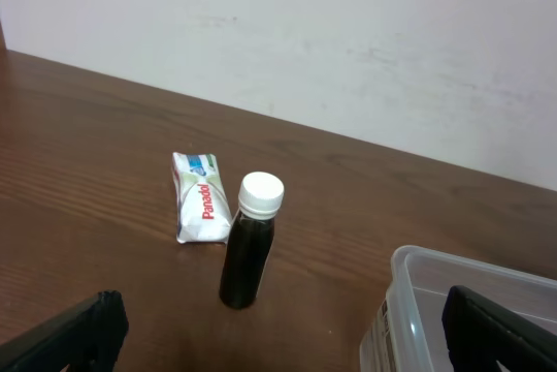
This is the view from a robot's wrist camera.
<question>What's the planar correction from the current tool axis to the container at [403, 344], in cm? Round it. Format: JSON Positive means right and up.</question>
<answer>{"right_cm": 6, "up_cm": -7}</answer>
<question>I need to know whether the white cap at [261, 189] is less than 20 cm from the hand's fingertips. Format: JSON</question>
<answer>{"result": true}</answer>
<question>how far till the fingertips are even with the container at [403, 344]
Use cm. Round it. Format: JSON</question>
<answer>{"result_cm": 4}</answer>
